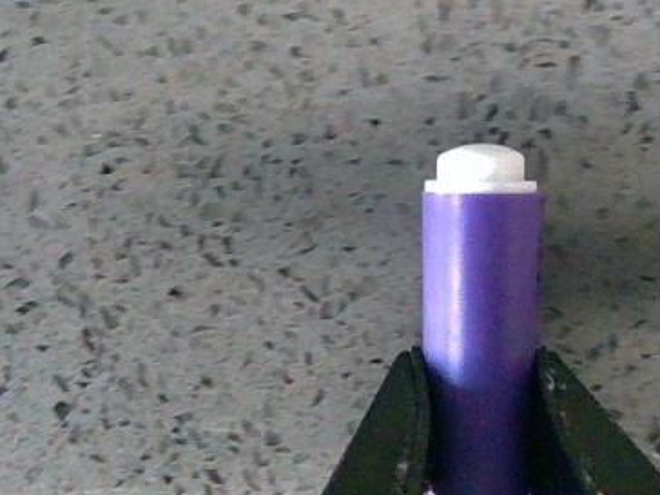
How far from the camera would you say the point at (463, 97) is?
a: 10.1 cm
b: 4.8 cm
a
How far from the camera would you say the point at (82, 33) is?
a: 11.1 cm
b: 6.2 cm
a
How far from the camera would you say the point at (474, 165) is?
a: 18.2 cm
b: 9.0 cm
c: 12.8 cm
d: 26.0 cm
b
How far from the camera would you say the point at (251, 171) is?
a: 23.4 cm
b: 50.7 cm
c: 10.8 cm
c
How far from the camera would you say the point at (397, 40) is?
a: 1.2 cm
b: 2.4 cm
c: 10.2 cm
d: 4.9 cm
c
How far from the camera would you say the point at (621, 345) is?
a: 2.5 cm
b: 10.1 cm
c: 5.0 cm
b
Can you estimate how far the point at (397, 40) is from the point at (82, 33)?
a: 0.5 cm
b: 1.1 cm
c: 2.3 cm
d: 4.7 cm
d
